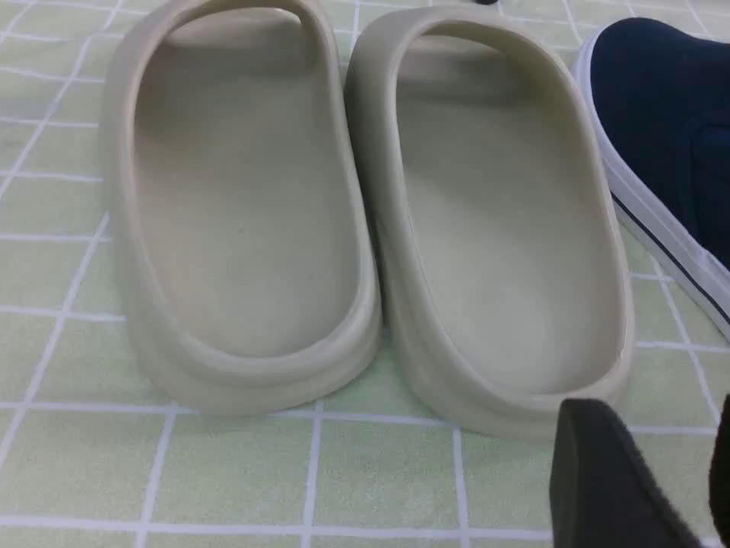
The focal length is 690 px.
<question>Depth-wise, the surface at (500, 240) or the surface at (287, 54): which comes first?</question>
<answer>the surface at (500, 240)</answer>
<question>which of the surface at (673, 117) and the surface at (712, 32) does the camera see from farther away</question>
<answer>the surface at (712, 32)</answer>
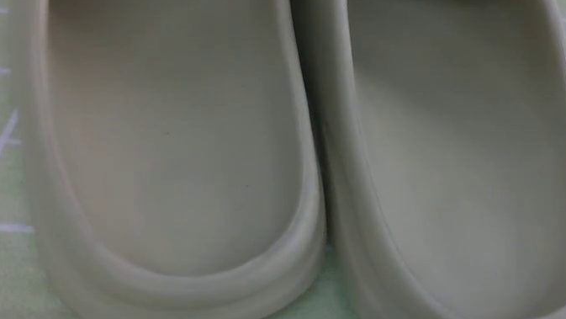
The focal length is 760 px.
<question>Depth-wise, the surface at (548, 11) or the surface at (60, 158): which comes first?</question>
<answer>the surface at (60, 158)</answer>
